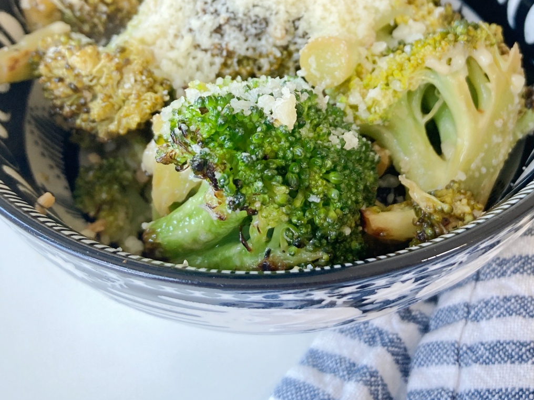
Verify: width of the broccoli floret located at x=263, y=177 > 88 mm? no
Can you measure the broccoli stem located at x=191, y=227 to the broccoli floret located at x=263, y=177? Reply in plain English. Roughly 23 mm.
